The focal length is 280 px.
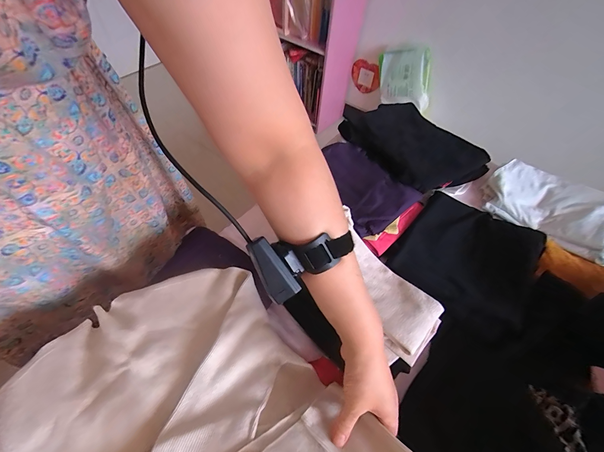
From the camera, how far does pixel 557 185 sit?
2.197 ft

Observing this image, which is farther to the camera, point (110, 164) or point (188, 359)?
point (110, 164)

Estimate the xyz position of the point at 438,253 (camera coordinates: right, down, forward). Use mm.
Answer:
(269, 54, 557)

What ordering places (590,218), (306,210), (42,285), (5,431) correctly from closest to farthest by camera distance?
1. (306,210)
2. (5,431)
3. (42,285)
4. (590,218)

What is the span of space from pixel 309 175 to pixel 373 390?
0.239 m

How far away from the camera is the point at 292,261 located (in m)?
0.291

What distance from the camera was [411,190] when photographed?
60.6 centimetres

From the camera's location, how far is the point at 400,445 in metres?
0.319

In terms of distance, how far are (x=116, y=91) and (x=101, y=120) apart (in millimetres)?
60

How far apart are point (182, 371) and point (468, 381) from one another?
1.370 ft

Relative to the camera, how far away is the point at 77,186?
405mm

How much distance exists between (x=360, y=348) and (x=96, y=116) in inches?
19.90

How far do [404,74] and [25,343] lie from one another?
1.656 m

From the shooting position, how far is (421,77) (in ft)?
4.399

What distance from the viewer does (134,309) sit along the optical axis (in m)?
0.436

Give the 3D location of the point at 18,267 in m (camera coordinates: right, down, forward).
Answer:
(-0.423, 0.062, 0.422)

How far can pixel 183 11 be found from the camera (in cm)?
17.3

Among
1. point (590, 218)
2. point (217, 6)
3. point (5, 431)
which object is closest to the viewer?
point (217, 6)

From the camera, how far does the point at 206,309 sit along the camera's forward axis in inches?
17.59

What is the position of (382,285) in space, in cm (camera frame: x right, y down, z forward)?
(12.7, 9.5, 44.8)

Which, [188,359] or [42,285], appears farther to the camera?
[42,285]

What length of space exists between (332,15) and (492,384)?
1.592 meters

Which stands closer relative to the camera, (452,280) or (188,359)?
(188,359)
